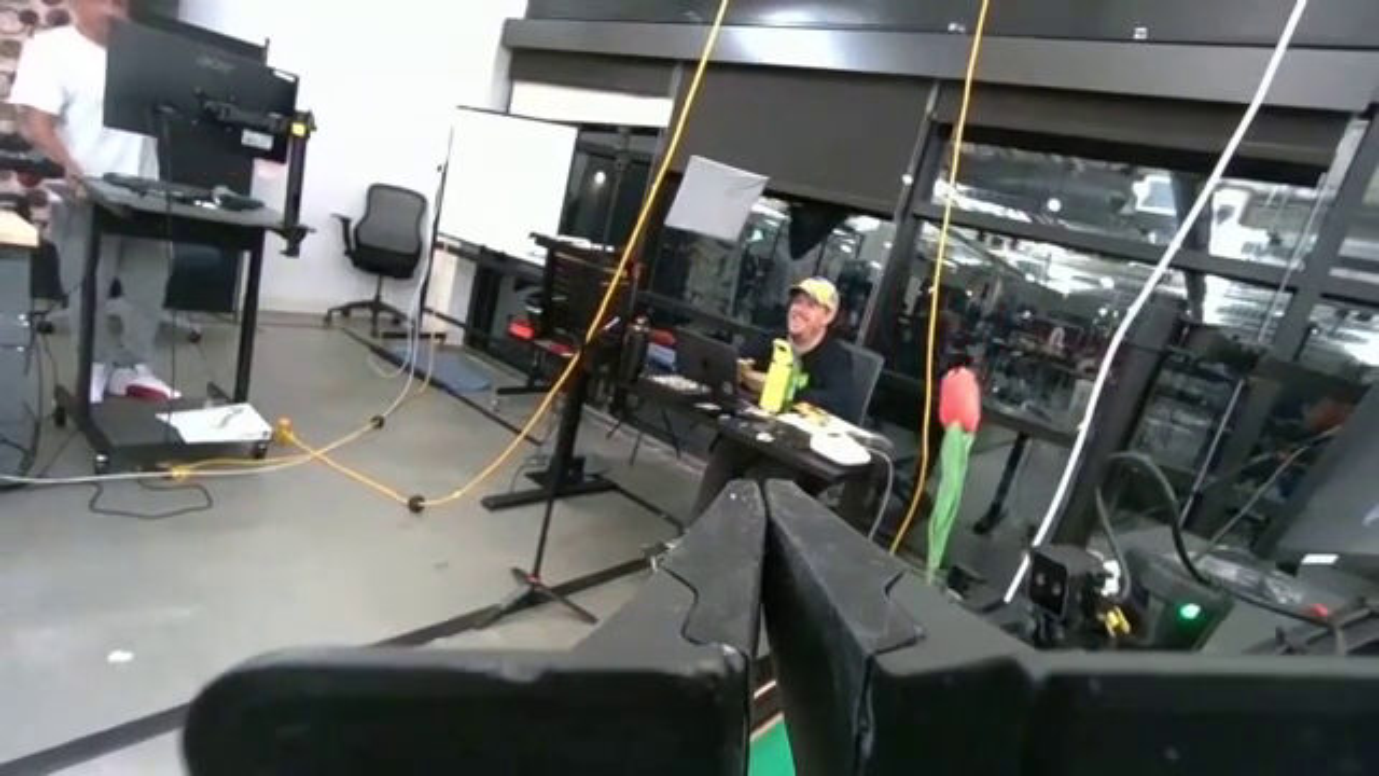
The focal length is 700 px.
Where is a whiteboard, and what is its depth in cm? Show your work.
Position in the image: (509, 149)
Edges: (494, 249), (517, 118)
Apparent size = sqrt((517 - 494)^2 + (249 - 118)^2) = 133 px
Real size ≈ 81.9 cm
Distance = focal length * real size / apparent size = 700 * 81.9 / 133 = 431.1 cm
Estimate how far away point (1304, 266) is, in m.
2.64
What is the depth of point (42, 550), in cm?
191.7
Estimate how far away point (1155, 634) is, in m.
0.52
